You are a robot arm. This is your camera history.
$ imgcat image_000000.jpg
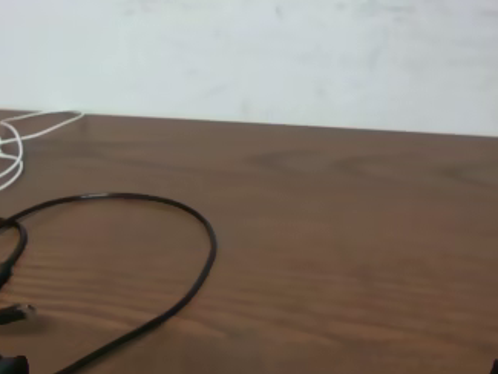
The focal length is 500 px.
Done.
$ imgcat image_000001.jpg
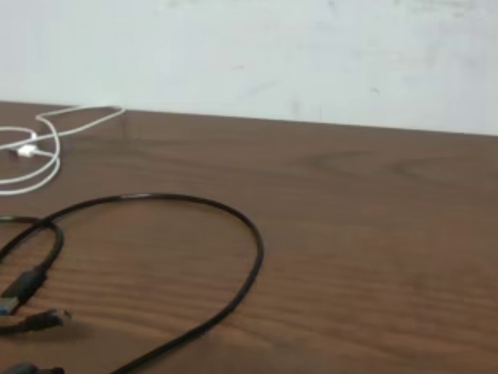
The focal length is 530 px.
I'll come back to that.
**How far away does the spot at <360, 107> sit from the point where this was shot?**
60.0 cm

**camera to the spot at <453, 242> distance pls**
40.6 cm

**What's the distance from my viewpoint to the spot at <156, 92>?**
64.1 cm

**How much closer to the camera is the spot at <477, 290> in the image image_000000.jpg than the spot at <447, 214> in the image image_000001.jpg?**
8.3 cm

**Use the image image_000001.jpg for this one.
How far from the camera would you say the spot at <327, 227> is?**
42.9 cm

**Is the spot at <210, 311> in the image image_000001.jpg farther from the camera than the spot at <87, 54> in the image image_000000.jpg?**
no

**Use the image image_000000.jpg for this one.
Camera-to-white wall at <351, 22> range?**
55.6 cm

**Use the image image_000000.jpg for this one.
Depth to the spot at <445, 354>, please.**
30.5 cm

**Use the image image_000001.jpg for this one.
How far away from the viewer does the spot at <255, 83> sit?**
61.1 cm

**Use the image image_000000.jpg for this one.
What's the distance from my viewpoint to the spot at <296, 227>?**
42.6 cm

